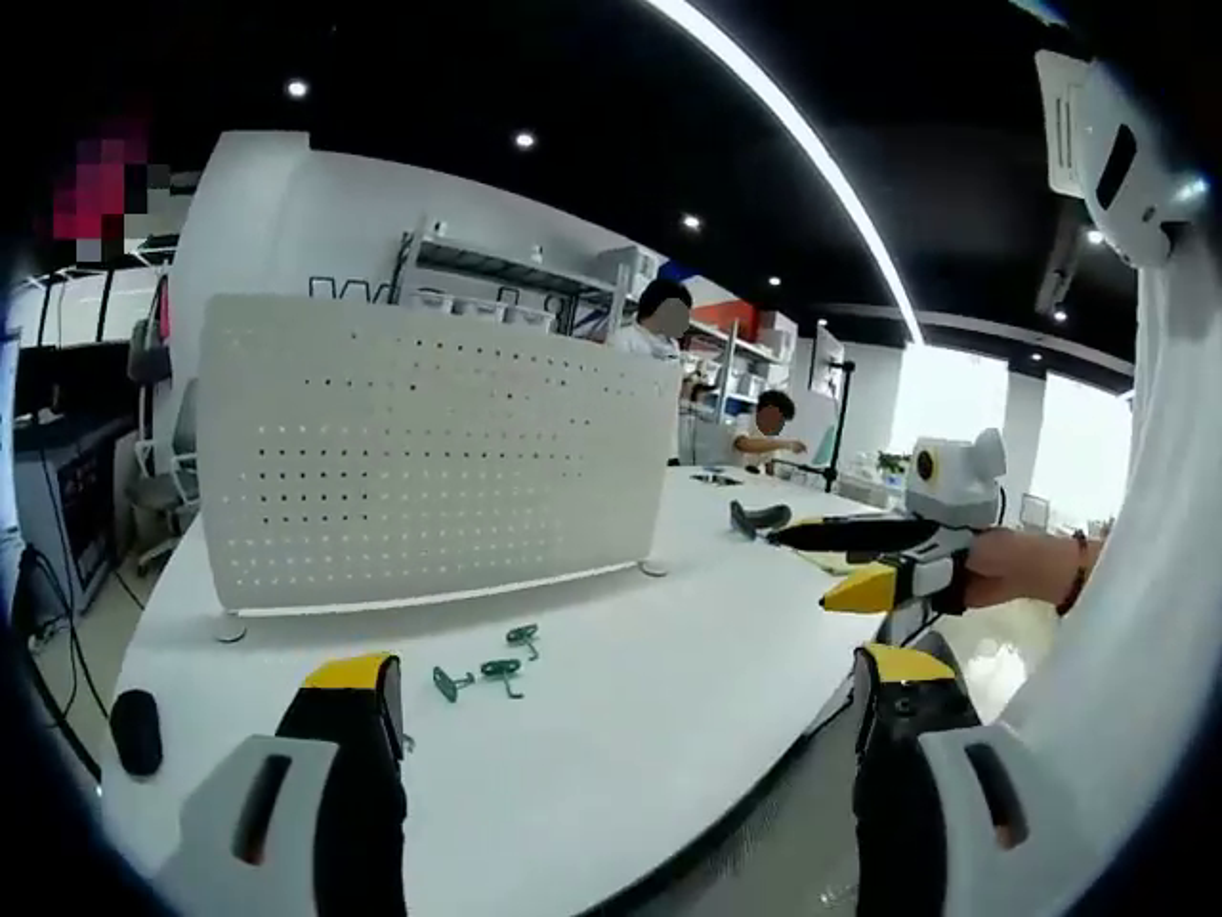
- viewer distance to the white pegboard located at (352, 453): 0.380 m
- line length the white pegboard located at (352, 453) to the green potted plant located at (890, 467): 4.200 m
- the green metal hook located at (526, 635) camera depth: 0.452 m
